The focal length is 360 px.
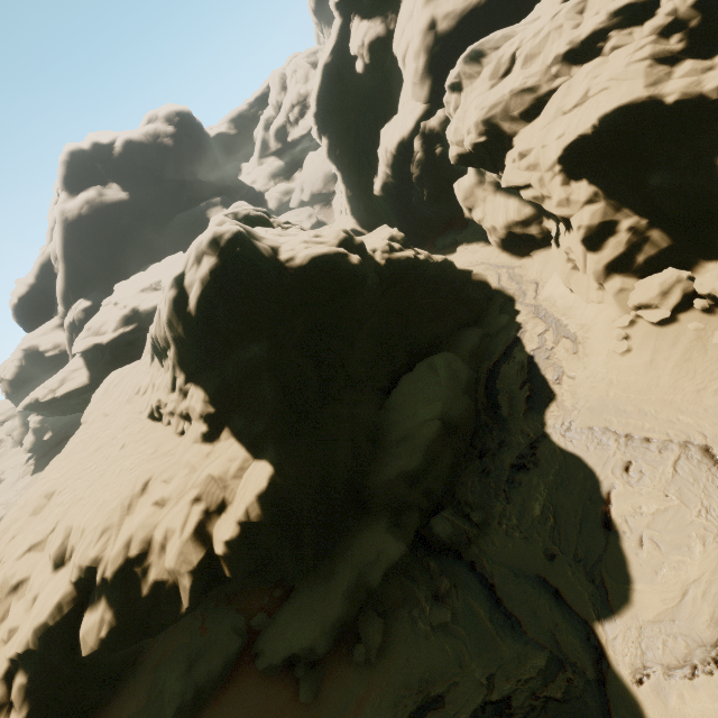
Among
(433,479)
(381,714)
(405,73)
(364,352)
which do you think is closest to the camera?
(381,714)

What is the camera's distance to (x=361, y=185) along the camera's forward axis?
1526 inches

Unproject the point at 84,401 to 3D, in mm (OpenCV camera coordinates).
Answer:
(-36603, 5614, 47906)

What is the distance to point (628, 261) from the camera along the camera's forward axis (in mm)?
12961

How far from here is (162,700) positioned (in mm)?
10977

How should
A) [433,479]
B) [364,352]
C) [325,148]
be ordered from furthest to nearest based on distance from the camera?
[325,148] > [364,352] > [433,479]

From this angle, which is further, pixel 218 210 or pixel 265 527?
pixel 218 210

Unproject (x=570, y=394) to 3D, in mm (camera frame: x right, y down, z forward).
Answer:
(7607, 1271, 12914)

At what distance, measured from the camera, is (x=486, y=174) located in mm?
22922

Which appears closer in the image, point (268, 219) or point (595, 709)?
point (595, 709)

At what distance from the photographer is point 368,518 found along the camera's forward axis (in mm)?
12367

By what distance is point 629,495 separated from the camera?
30.9ft

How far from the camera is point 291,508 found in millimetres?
10234

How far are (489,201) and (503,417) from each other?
54.6 feet

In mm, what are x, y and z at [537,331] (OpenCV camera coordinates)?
(8248, -1267, 16547)

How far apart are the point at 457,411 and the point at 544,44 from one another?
1629cm

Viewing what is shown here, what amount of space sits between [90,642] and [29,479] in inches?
2849

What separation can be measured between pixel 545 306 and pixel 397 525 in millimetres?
12772

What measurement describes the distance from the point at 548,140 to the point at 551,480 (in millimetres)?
12918

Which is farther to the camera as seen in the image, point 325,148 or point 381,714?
point 325,148

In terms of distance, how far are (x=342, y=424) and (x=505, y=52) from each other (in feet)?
62.0

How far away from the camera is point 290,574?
10.3 m

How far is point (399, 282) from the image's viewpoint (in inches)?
645
